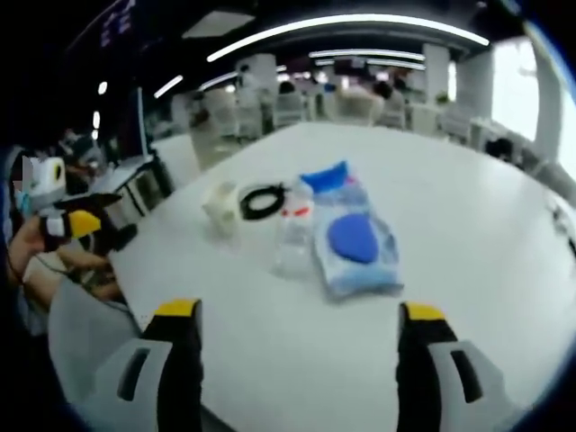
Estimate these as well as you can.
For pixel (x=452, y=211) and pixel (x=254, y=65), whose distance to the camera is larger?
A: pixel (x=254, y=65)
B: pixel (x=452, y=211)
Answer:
A: pixel (x=254, y=65)
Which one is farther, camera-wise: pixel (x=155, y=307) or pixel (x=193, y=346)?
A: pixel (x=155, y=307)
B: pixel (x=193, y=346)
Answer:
A: pixel (x=155, y=307)
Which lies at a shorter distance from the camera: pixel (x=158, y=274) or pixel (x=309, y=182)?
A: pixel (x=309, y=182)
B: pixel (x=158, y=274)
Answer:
B: pixel (x=158, y=274)
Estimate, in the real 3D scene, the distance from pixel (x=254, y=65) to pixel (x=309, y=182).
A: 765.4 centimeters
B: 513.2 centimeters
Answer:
B: 513.2 centimeters
